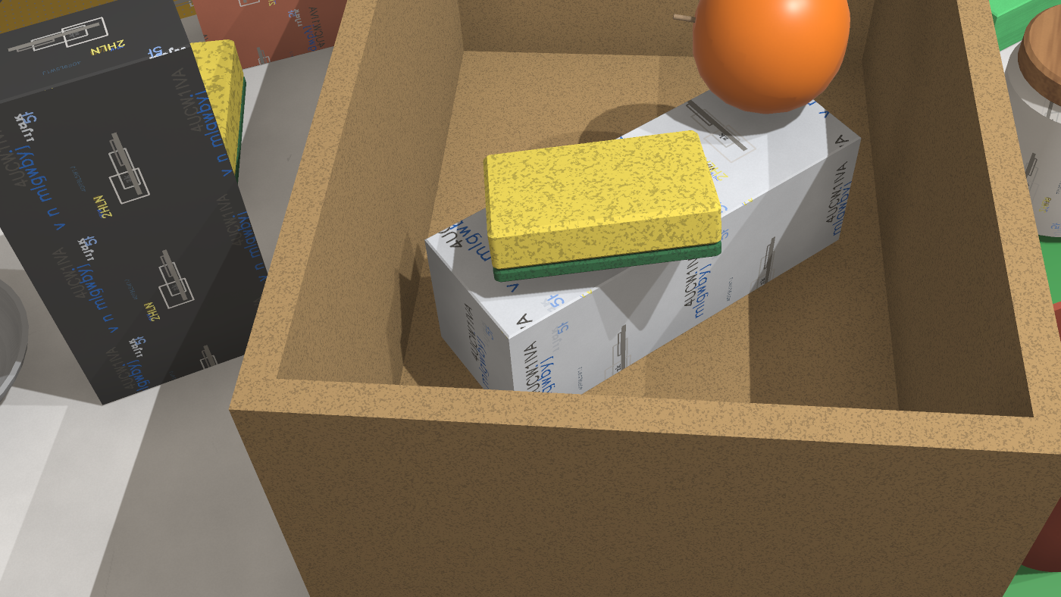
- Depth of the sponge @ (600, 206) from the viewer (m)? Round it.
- Judging by eye, the sponge @ (600, 206) is 0.51 meters from the camera.
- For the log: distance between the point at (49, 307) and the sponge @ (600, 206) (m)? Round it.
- The straight-line distance between the point at (49, 307) and the sponge @ (600, 206) is 0.24 meters.
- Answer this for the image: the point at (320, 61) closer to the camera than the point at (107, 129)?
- no
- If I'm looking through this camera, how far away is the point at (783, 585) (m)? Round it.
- The distance from the camera to the point at (783, 585) is 0.45 meters.
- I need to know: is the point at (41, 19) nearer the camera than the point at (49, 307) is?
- no
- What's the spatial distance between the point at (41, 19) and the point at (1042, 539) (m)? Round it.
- Measured point to point, the point at (41, 19) and the point at (1042, 539) are 2.10 meters apart.
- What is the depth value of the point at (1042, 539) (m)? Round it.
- From the viewpoint of this photo, the point at (1042, 539) is 0.50 meters away.
